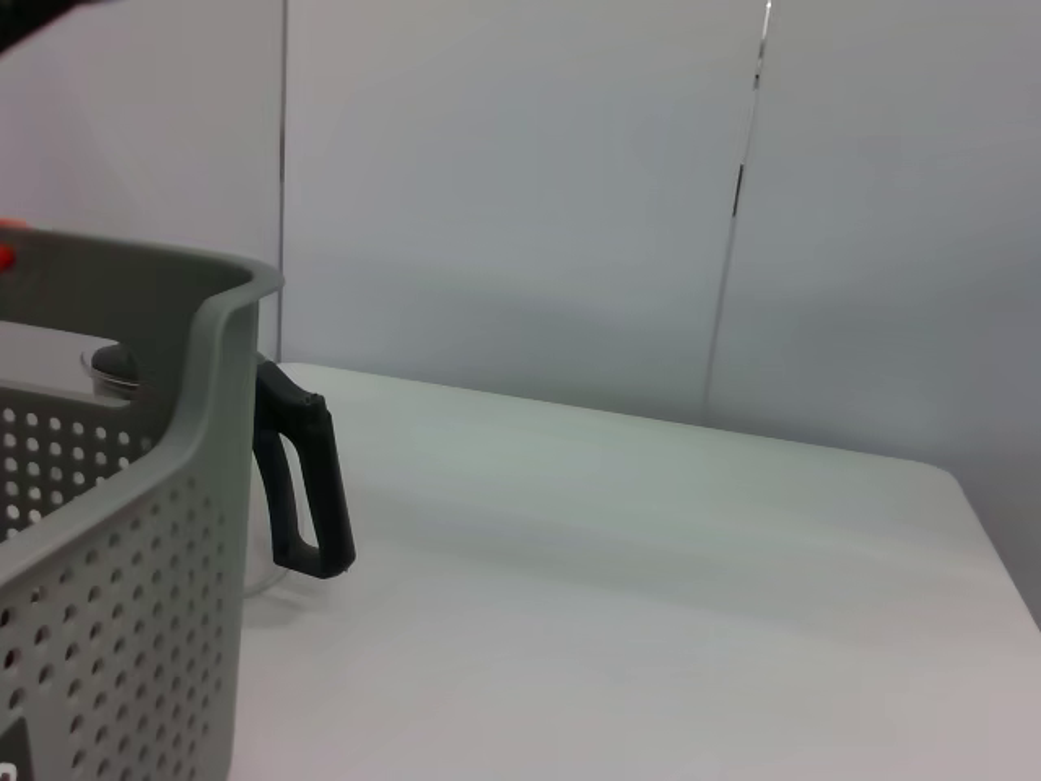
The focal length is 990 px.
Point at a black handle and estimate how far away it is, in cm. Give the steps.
Pixel: (290, 414)
Opposite edges: (281, 370), (317, 577)
Size in pixels = √((317 − 281)² + (577 − 370)²) = 210 px
Actual size ≈ 10.3 cm
Distance from the camera = focal length × actual size / size in pixels = 990 × 10.3 / 210 = 48.6 cm
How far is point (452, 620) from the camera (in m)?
0.505
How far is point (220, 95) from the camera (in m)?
0.844
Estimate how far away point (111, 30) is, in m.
0.842
